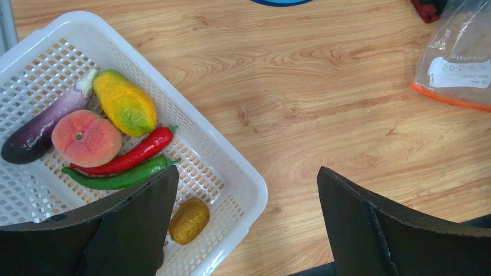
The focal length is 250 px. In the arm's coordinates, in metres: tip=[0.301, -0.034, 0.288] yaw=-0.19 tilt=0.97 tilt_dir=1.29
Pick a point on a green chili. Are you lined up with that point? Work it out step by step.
Green chili: pixel (120, 181)
Where the gripper would land if lowered straight down: (230, 166)
Gap right in the picture: about -0.161 m
Gap up in the picture: about -0.024 m
Picture right, in the arm's axes = (cos(yaw), sin(yaw)) = (cos(-0.19), sin(-0.19)) = (0.982, -0.189)
Picture up, in the arm's axes = (-sin(yaw), cos(yaw)) = (0.189, 0.982)
Move = gap right * picture right + gap up * picture up = -0.161 * (0.982, -0.189) + (-0.024) * (0.189, 0.982) = (-0.163, 0.007) m
New position = tip + move = (0.301, -0.034) + (-0.163, 0.007) = (0.138, -0.027) m
Length of the move = sqrt((-0.163)^2 + 0.007^2) = 0.163 m
Lined up (within 0.02 m)? 0.163 >= 0.02, so no
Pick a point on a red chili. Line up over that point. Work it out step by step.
Red chili: pixel (155, 142)
Where the gripper would land if lowered straight down: (230, 166)
Gap right in the picture: about -0.111 m
Gap up in the picture: about 0.035 m
Picture right, in the arm's axes = (cos(yaw), sin(yaw)) = (cos(-0.19), sin(-0.19)) = (0.982, -0.189)
Picture up, in the arm's axes = (-sin(yaw), cos(yaw)) = (0.189, 0.982)
Move = gap right * picture right + gap up * picture up = -0.111 * (0.982, -0.189) + 0.035 * (0.189, 0.982) = (-0.102, 0.055) m
New position = tip + move = (0.301, -0.034) + (-0.102, 0.055) = (0.199, 0.021) m
Length of the move = sqrt((-0.102)^2 + 0.055^2) = 0.116 m
Already lined up (within 0.02 m)? 0.116 >= 0.02, so no
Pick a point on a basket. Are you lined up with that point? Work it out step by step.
Basket: pixel (77, 44)
Where the gripper would land if lowered straight down: (230, 166)
Gap right in the picture: about -0.207 m
Gap up in the picture: about 0.162 m
Picture right, in the arm's axes = (cos(yaw), sin(yaw)) = (cos(-0.19), sin(-0.19)) = (0.982, -0.189)
Picture up, in the arm's axes = (-sin(yaw), cos(yaw)) = (0.189, 0.982)
Move = gap right * picture right + gap up * picture up = -0.207 * (0.982, -0.189) + 0.162 * (0.189, 0.982) = (-0.173, 0.198) m
New position = tip + move = (0.301, -0.034) + (-0.173, 0.198) = (0.128, 0.164) m
Length of the move = sqrt((-0.173)^2 + 0.198^2) = 0.263 m
Lined up (within 0.02 m)? 0.263 >= 0.02, so no
